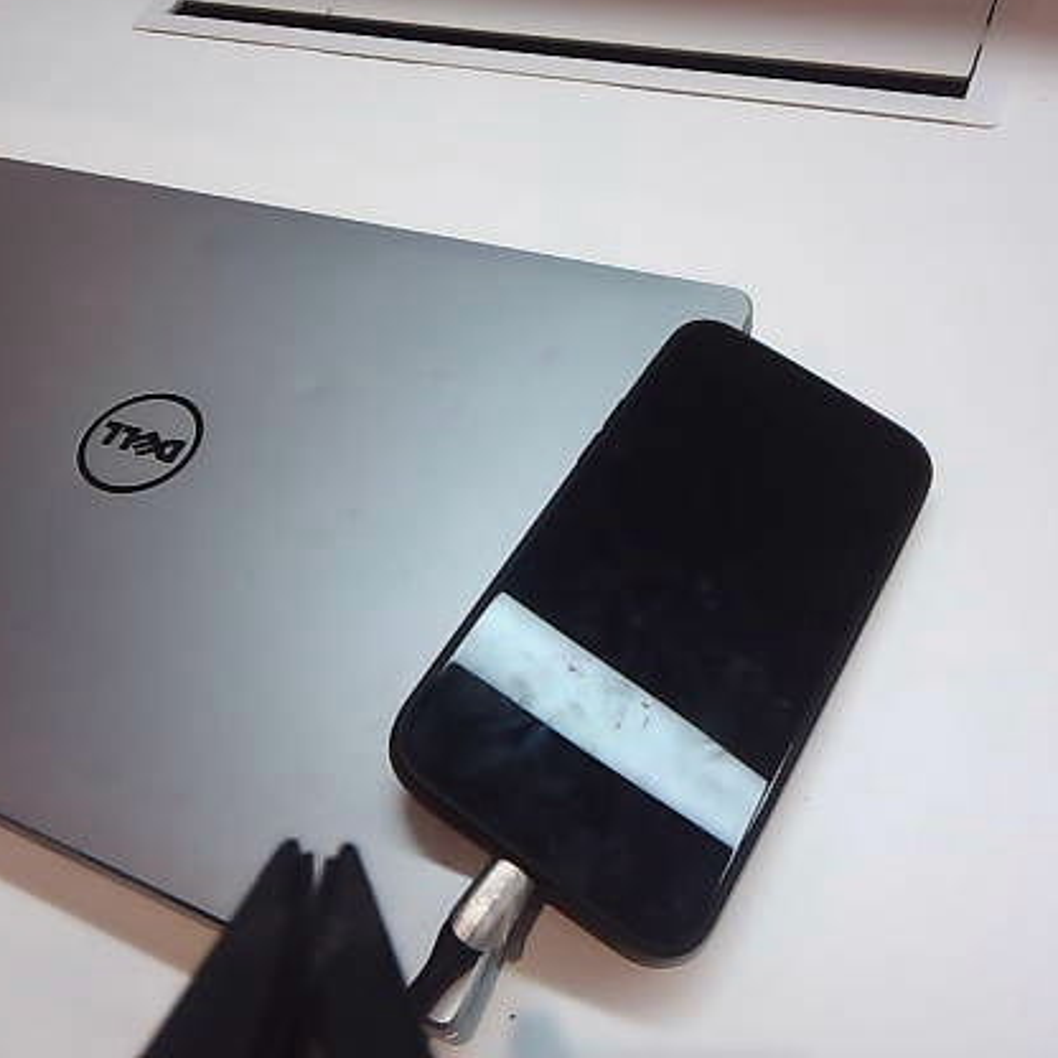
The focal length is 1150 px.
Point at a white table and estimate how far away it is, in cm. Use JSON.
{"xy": [1054, 219], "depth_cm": 38.3}
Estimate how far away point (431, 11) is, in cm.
54.0
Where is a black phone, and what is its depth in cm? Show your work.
Location: (672, 614)
Opposite edges: (521, 540), (814, 724)
Size in pixels = sqrt((814 - 521)^2 + (724 - 540)^2) = 346 px
Physical size: about 8.0 cm
Distance from the camera = focal length * physical size / size in pixels = 1150 * 8.0 / 346 = 26.6 cm
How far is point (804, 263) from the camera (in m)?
0.39
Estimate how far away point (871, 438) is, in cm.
31.7
